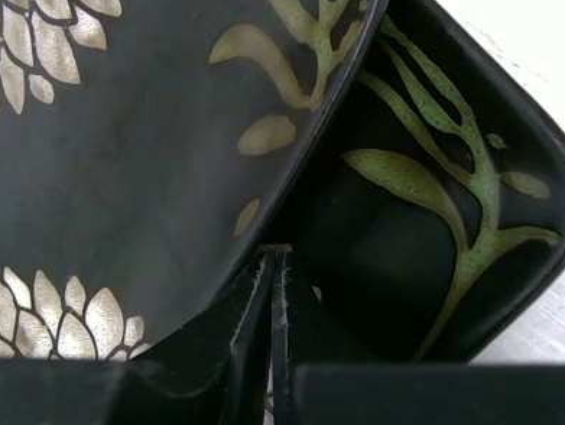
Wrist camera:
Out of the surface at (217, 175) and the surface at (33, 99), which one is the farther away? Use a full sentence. Between the surface at (217, 175) and the surface at (33, 99), the one lying at greater depth is the surface at (33, 99).
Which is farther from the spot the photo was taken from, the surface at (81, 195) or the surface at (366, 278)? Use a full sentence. Ranking the surface at (81, 195) and the surface at (366, 278) by depth, the farther comes out as the surface at (81, 195).
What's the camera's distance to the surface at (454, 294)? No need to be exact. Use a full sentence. Relative to the camera, the surface at (454, 294) sits at a depth of 126 millimeters.
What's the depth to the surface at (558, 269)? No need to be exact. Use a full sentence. Seen from the camera, the surface at (558, 269) lies at a depth of 120 millimeters.
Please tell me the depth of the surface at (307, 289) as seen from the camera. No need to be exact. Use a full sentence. Measured from the camera, the surface at (307, 289) is 114 millimeters away.
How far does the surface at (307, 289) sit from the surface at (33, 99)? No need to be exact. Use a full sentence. The 3D distance between the surface at (33, 99) and the surface at (307, 289) comes to 110 millimeters.
